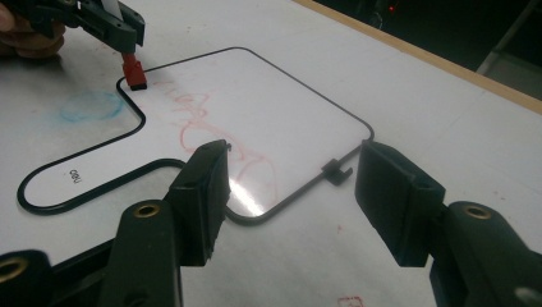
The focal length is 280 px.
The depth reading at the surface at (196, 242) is 7.5 cm.
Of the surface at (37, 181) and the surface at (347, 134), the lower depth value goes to the surface at (37, 181).
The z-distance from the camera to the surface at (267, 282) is 15.3 cm.
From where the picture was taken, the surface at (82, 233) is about 15.8 cm away.
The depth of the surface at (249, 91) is 27.7 cm.
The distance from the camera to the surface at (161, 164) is 19.8 cm.
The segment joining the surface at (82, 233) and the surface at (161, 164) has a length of 6.3 cm.
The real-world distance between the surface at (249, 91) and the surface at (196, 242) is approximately 22.0 cm.
